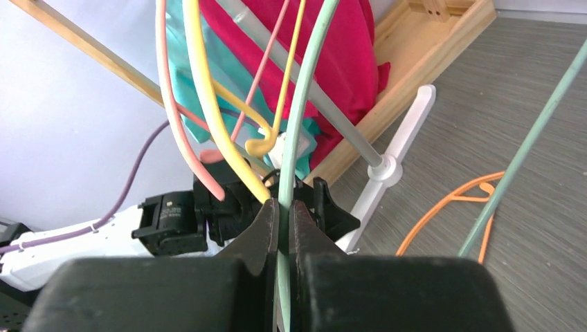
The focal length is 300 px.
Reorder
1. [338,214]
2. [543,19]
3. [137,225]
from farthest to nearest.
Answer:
[543,19]
[338,214]
[137,225]

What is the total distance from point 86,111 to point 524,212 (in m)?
0.78

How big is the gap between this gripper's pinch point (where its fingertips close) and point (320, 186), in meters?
0.24

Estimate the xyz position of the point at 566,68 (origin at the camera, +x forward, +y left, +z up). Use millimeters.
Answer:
(437, -408, 149)

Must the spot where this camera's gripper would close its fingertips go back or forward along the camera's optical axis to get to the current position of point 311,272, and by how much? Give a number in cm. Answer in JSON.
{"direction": "back", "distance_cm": 11.5}

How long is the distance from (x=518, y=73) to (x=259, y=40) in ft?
1.40

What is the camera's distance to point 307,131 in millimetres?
607

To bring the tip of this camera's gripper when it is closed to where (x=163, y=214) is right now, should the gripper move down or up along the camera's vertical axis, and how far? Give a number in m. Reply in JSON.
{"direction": "down", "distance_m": 0.037}

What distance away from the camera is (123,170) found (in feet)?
2.28

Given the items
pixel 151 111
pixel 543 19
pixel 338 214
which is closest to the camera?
pixel 338 214

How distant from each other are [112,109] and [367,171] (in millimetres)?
542

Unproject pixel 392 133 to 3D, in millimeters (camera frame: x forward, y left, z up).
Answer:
(593, -204, 73)

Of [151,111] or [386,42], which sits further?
[386,42]

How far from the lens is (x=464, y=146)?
482 millimetres

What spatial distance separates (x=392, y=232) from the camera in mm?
492

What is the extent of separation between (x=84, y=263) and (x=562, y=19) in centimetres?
69.8

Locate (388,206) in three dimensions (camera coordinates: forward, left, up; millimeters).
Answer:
(519, -171, -64)

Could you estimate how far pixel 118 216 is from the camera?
390 millimetres

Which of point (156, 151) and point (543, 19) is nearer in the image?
point (543, 19)

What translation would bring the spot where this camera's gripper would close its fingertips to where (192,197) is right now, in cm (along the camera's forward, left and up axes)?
(23.9, 12.3, -1.8)

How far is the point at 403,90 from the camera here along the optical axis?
0.58 metres

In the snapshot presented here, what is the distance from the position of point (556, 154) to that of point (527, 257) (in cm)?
14.6

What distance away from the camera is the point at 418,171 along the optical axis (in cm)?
51.3

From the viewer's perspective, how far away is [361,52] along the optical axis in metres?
0.59

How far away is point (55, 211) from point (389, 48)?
34.47 inches

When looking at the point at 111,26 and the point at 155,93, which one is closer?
the point at 155,93

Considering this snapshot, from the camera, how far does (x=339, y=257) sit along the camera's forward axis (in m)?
0.03
